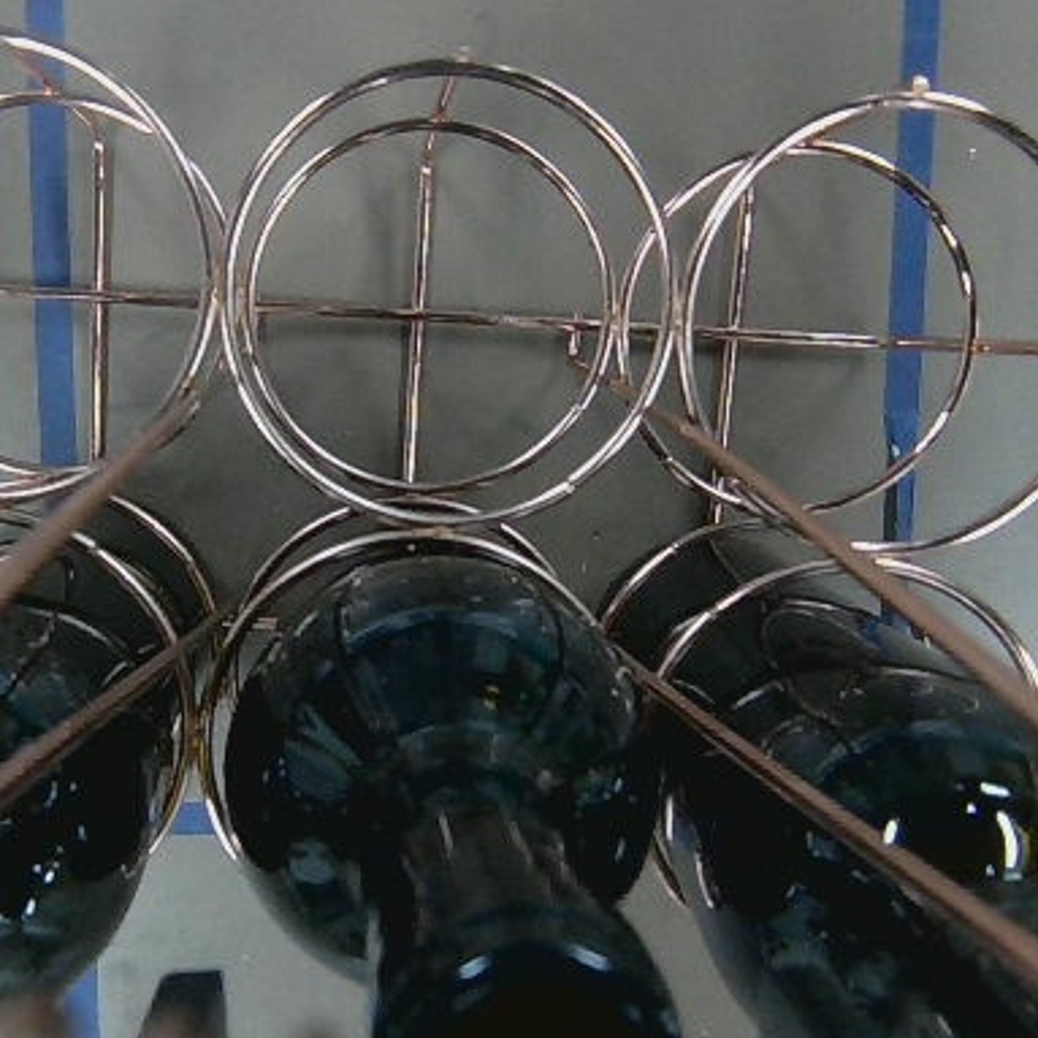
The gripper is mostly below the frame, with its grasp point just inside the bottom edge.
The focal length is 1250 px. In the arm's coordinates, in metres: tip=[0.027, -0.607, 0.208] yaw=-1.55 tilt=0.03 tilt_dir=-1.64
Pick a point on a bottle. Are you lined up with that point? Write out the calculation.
Bottle: at (819, 657)
Going straight down, the gripper lands at: (490, 1024)
Gap right in the image: about 0.071 m
Gap up in the image: about 0.032 m
Image right, in the arm's axes = (cos(yaw), sin(yaw)) = (cos(-1.55), sin(-1.55)) = (0.021, -1.000)
Image up, in the arm's axes = (-sin(yaw), cos(yaw)) = (1.000, 0.021)
Move = gap right * image right + gap up * image up = 0.071 * (0.021, -1.000) + 0.032 * (1.000, 0.021) = (0.033, -0.070) m
New position = tip + move = (0.027, -0.607) + (0.033, -0.070) = (0.060, -0.677) m
Distance to move = sqrt(0.033^2 + (-0.070)^2) = 0.077 m
Lined up (within 0.02 m)? 0.077 >= 0.02, so no
